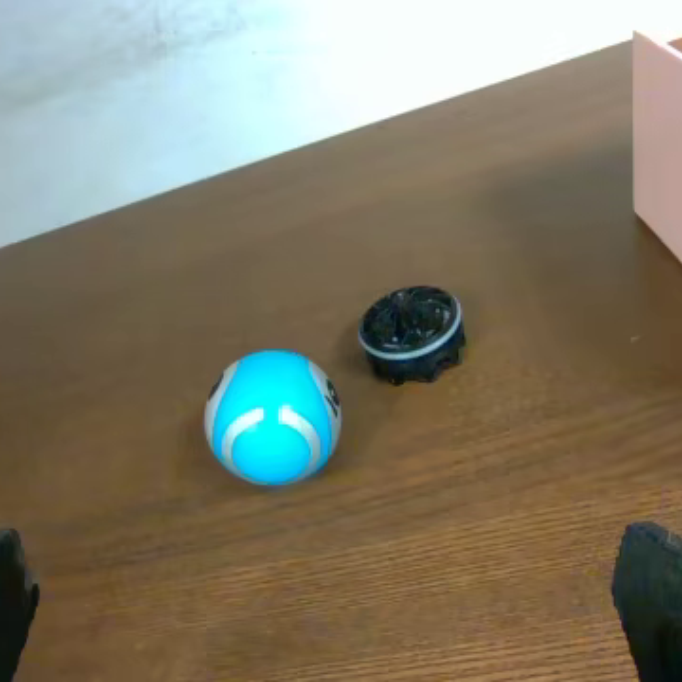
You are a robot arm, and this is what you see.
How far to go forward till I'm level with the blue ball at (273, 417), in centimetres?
About 14.1 cm
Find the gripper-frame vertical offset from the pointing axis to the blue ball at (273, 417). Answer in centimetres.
6.6 cm down
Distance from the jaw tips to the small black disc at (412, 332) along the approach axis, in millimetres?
About 205 mm
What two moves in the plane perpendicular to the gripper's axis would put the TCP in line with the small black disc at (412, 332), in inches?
1.6 in right / 2.3 in down
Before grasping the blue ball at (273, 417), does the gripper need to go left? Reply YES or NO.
YES
